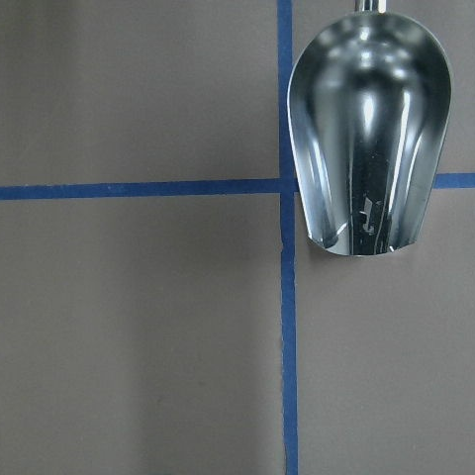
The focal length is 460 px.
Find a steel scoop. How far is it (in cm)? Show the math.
Pixel: (369, 89)
Opposite edges: (290, 127), (445, 127)
Apparent span = 445 - 290 = 155 px
True span: about 9.3 cm
Distance = focal length * true span / apparent span = 460 * 9.3 / 155 = 27.6 cm
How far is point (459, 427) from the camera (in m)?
0.31
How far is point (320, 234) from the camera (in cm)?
29.7
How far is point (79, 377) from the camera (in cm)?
33.2
